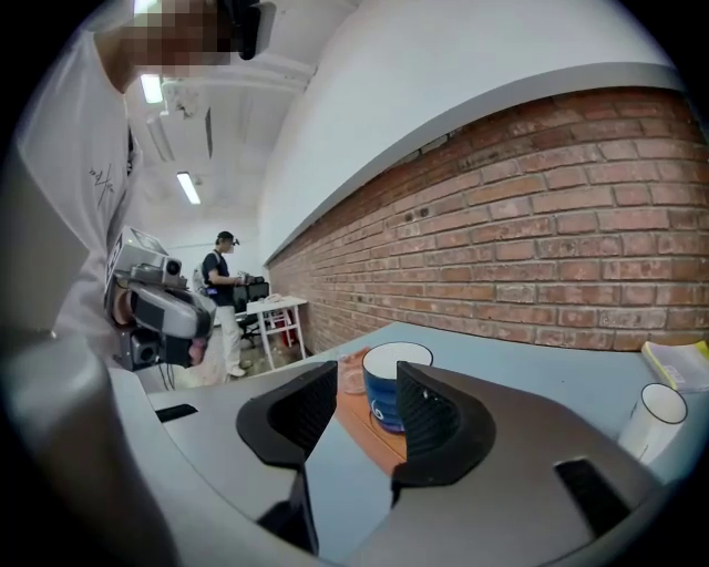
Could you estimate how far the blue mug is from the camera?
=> 14.0 centimetres
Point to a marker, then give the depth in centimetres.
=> can't see any marker
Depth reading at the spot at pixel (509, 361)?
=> 30.5 centimetres
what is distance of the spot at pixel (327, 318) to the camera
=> 135.9 centimetres
